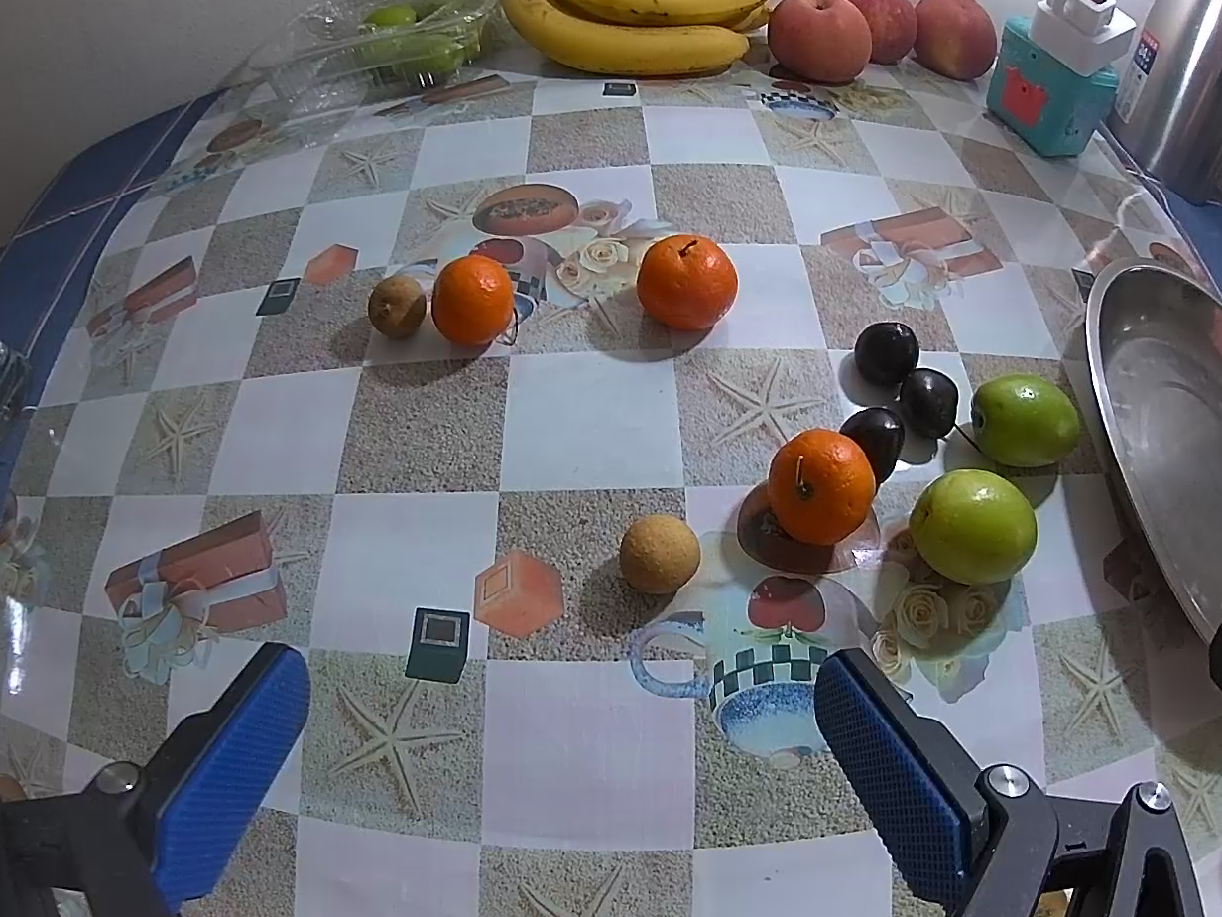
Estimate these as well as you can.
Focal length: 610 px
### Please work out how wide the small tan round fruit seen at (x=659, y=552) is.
about 2.5 cm

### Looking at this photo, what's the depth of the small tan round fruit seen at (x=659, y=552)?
about 18.1 cm

